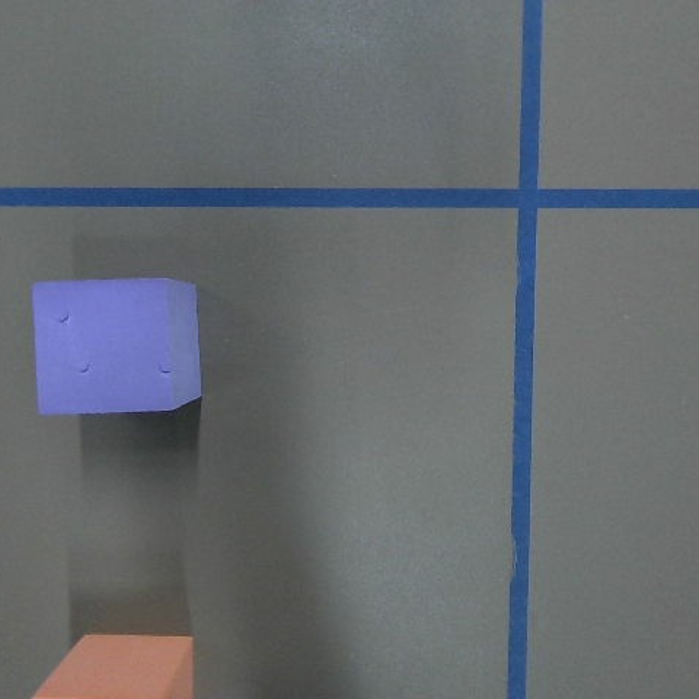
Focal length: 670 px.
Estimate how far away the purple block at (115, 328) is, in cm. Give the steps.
Physical span ≈ 5.9 cm
Opposite edges: (114, 280), (119, 411)
Span in pixels = √((119 - 114)² + (411 - 280)²) = 131 px
Distance = focal length × physical span / span in pixels = 670 × 5.9 / 131 = 30.2 cm
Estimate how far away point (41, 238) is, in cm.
36.1
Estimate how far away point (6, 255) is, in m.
0.36
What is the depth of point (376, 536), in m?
0.37
